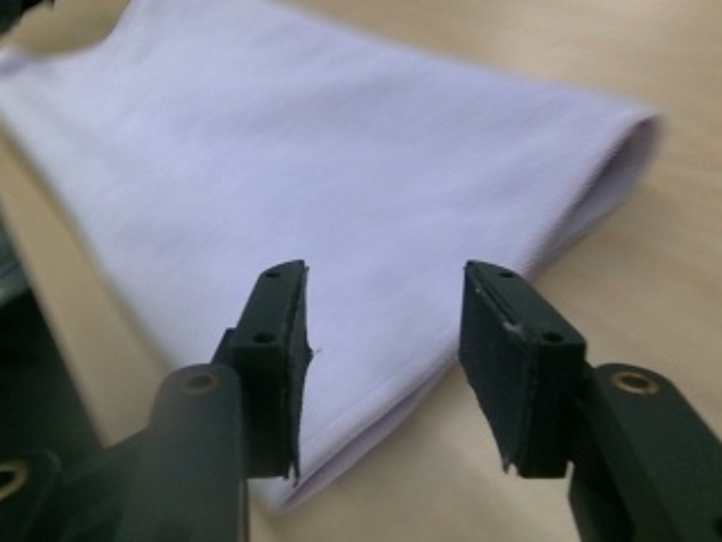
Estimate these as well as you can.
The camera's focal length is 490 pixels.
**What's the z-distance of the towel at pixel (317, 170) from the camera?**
24.5 centimetres

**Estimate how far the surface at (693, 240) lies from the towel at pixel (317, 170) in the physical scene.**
16.1 centimetres

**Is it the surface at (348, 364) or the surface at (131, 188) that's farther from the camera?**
The surface at (131, 188)

